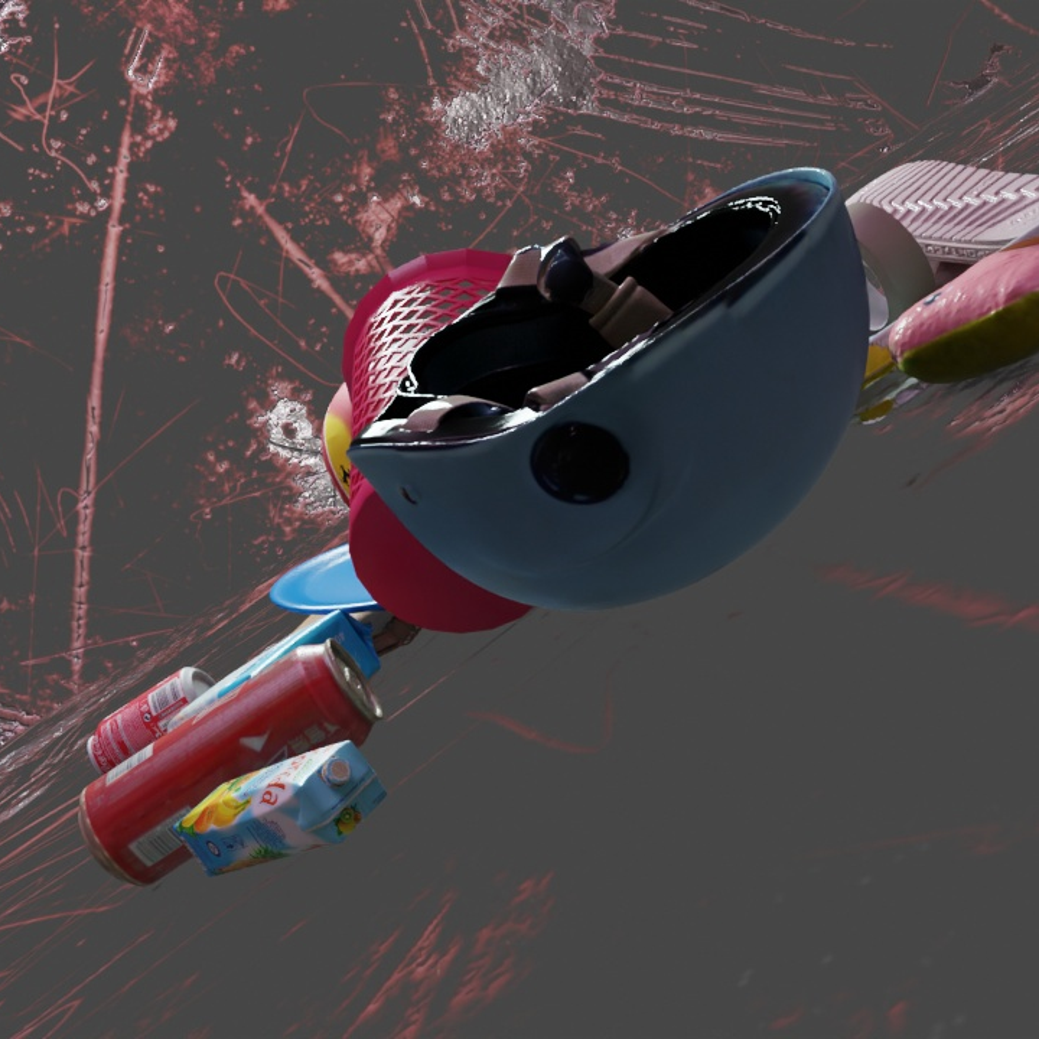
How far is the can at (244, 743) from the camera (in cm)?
74.6
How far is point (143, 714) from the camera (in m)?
1.058
